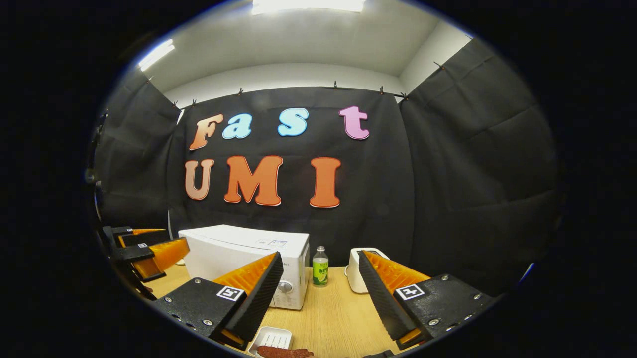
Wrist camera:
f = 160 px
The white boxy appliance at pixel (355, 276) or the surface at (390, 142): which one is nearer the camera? Looks like the white boxy appliance at pixel (355, 276).
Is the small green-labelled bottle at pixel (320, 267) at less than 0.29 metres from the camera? Nope.
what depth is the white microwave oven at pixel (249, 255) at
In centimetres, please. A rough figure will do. About 33 centimetres from the camera.
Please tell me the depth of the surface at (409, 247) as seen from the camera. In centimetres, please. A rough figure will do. The depth is 75 centimetres.
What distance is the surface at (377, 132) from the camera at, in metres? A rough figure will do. Depth: 0.89 metres.
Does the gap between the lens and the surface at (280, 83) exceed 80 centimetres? Yep.
